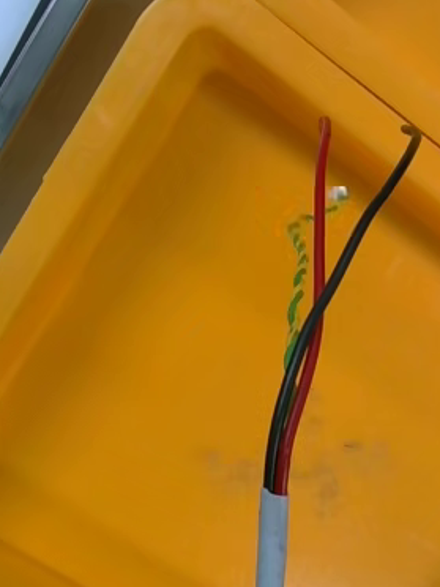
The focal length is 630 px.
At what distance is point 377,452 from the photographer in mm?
317

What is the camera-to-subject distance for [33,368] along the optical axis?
12.45 inches

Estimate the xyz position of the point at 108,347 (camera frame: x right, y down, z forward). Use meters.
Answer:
(-0.055, 0.027, 0.312)

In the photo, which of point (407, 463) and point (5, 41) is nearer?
point (5, 41)

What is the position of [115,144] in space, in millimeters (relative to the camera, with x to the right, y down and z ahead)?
(-37, -53, 230)

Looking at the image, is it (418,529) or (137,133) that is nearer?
(137,133)

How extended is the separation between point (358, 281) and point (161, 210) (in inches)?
3.93

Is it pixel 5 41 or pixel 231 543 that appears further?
pixel 231 543

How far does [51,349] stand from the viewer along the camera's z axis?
0.314 m

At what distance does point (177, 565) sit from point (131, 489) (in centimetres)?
5.2

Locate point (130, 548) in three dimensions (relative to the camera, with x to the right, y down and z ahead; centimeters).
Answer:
(-4.9, 13.9, 33.5)

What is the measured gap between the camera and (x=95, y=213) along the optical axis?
0.274 metres

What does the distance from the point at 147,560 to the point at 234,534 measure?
1.99 inches

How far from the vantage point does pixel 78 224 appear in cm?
24.4

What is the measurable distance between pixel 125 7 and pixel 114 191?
0.080 meters

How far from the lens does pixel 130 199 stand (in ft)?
0.975

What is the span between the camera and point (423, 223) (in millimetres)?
287

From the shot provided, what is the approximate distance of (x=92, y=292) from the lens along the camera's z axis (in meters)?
0.307

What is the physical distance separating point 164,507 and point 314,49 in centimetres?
23.5

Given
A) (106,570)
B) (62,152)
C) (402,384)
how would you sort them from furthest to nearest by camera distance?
(106,570) > (402,384) > (62,152)

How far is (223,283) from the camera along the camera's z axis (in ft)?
0.995

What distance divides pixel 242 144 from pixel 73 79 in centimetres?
8.0

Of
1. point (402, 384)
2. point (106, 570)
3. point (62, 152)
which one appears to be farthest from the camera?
point (106, 570)
